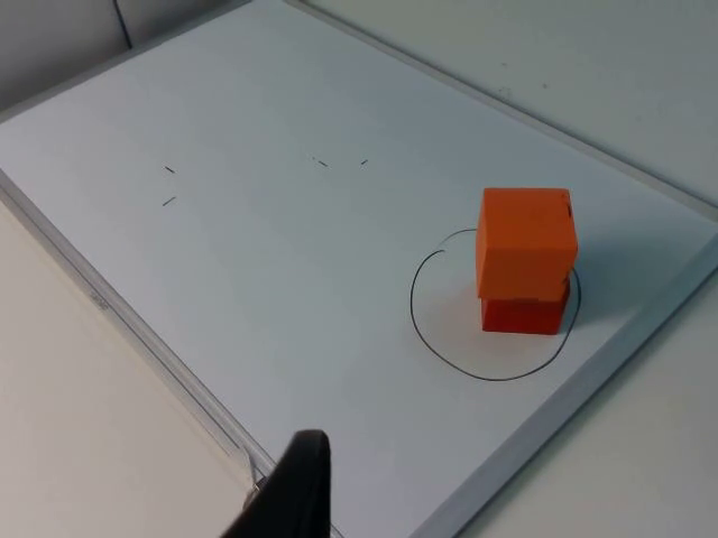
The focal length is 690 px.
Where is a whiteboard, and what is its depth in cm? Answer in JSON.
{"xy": [258, 178], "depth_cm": 59.6}
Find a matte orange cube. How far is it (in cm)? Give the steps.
Pixel: (527, 246)
Edges: (526, 188), (526, 299)
Apparent size = 299 - 188 = 111 px
True size ≈ 6.8 cm
Depth = focal length · true size / apparent size = 690 · 6.8 / 111 = 42.3 cm
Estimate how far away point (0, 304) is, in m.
0.532
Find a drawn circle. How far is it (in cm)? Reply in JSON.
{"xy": [444, 305], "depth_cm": 49.1}
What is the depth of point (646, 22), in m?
0.734
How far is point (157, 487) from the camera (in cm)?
42.4
